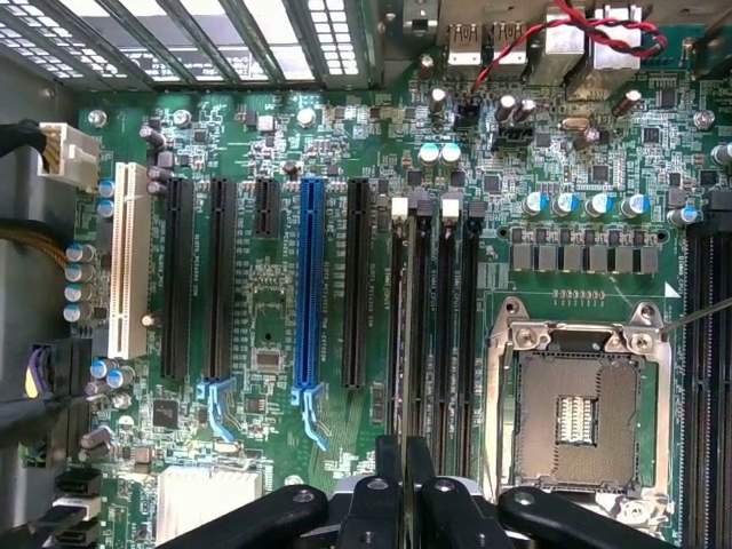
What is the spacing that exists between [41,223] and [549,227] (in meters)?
0.224

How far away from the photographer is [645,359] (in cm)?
19.0

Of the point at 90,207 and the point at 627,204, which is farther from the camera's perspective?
the point at 90,207

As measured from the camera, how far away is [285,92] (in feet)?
0.673

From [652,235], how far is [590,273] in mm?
31

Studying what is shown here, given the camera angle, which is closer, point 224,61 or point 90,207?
point 224,61

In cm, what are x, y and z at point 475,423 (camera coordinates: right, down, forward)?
(4.8, 6.2, 19.5)

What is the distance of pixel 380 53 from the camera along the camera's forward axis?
0.608 feet

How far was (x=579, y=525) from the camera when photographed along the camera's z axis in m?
0.083

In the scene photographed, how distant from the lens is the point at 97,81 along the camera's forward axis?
202mm

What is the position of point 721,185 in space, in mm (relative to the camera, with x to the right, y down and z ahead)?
(151, -40, 189)

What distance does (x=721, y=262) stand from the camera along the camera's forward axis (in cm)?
18.3

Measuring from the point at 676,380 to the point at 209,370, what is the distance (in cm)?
19.9

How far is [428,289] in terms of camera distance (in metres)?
0.196

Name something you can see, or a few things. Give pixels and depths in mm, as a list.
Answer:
- ram (411, 343): 196 mm

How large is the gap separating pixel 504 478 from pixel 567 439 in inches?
1.24

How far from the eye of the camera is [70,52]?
0.177m
